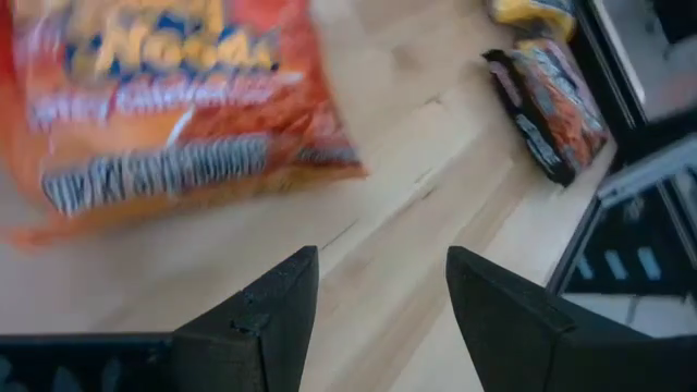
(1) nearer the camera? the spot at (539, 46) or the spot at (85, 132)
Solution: The spot at (85, 132)
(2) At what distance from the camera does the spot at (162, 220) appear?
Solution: 5.9 in
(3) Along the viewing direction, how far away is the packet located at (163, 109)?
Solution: 4.8 in
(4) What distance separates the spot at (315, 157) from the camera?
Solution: 6.2 in
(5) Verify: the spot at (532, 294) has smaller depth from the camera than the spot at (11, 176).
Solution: Yes
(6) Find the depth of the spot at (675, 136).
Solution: 15.4 in
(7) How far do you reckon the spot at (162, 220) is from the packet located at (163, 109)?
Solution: 2.0 in
